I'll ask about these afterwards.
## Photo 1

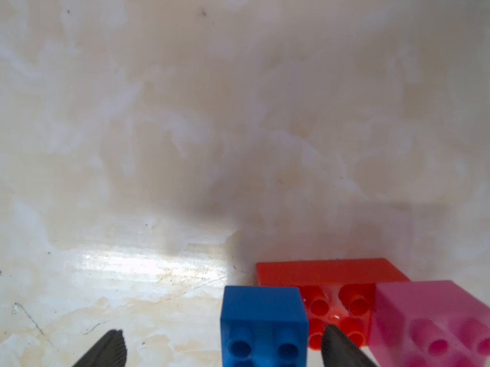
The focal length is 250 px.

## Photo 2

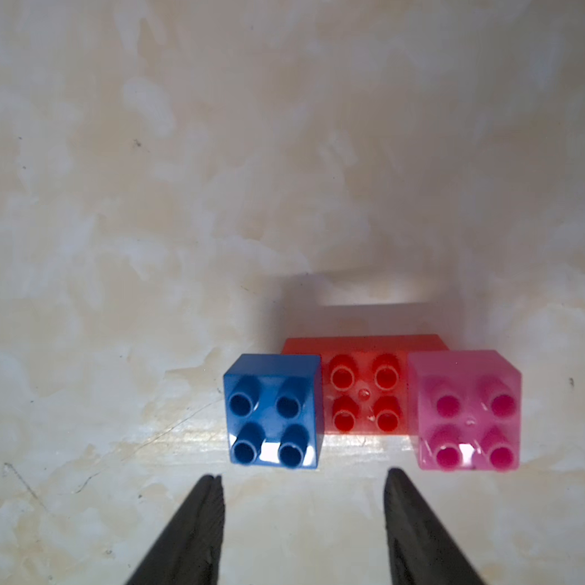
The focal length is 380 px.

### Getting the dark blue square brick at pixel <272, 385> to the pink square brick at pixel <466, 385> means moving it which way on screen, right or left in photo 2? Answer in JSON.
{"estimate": "right"}

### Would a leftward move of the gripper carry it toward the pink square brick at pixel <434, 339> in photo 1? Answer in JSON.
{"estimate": false}

